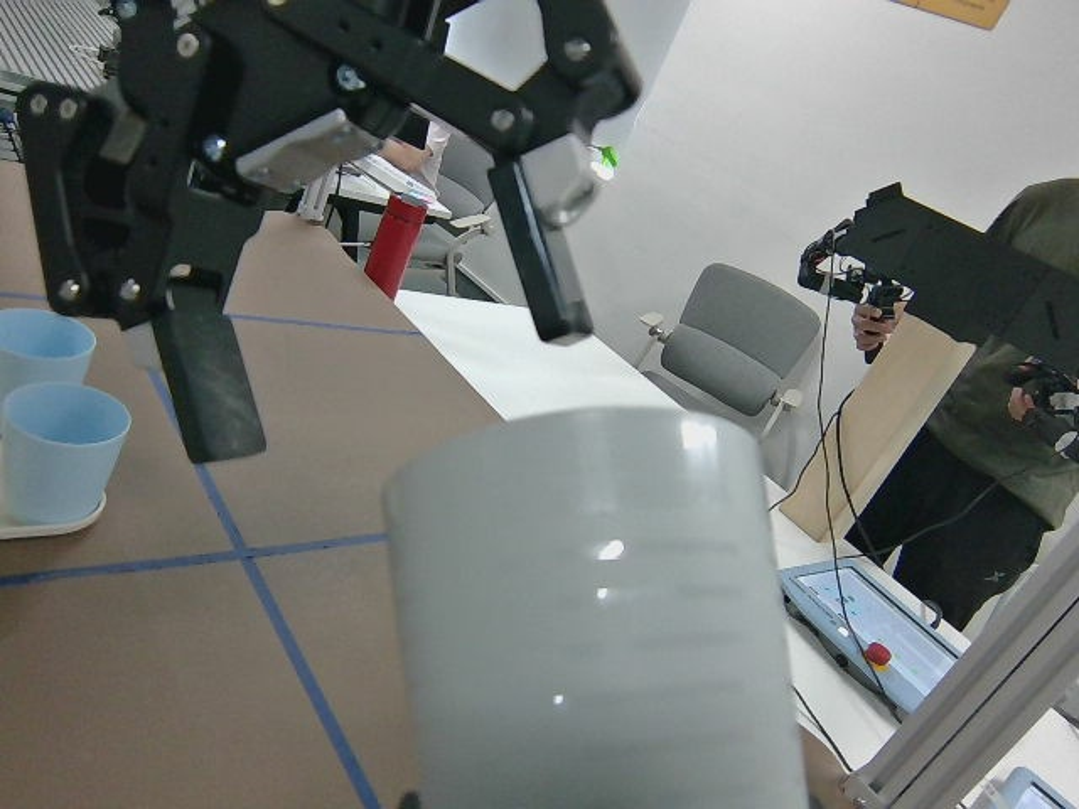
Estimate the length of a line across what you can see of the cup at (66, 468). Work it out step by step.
Real size ≈ 9.8 cm
Edges: (66, 383), (66, 521)
Apparent size = 521 - 383 = 138 px
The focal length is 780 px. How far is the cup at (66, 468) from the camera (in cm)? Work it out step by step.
Distance = focal length · real size / apparent size = 780 · 9.8 / 138 = 55.4 cm
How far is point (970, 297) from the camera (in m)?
1.179
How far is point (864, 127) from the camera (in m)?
2.589
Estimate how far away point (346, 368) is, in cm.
94.1
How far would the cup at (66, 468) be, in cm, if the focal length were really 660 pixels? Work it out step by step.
Distance = focal length · real size / apparent size = 660 · 9.8 / 138 = 46.9 cm
